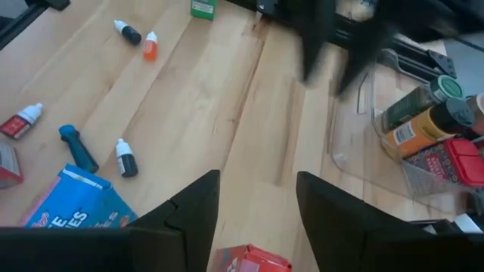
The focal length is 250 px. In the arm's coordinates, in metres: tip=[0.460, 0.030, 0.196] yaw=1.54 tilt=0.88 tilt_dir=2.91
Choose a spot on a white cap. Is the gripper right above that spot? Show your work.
White cap: at (31, 112)
Spot straight below the gripper: (208, 235)
Error right in the image ≈ -0.218 m
Error up in the image ≈ 0.124 m
Image right, in the arm's axes = (cos(yaw), sin(yaw)) = (cos(1.54), sin(1.54)) = (0.031, 1.000)
Image up, in the arm's axes = (-sin(yaw), cos(yaw)) = (-1.000, 0.031)
Move = error right * image right + error up * image up = -0.218 * (0.031, 1.000) + 0.124 * (-1.000, 0.031) = (-0.131, -0.214) m
Goal = tip + move = (0.460, 0.030) + (-0.131, -0.214) = (0.329, -0.184) m
Distance to move = sqrt((-0.131)^2 + (-0.214)^2) = 0.251 m
Lined up (within 0.02 m)? 0.251 >= 0.02, so no
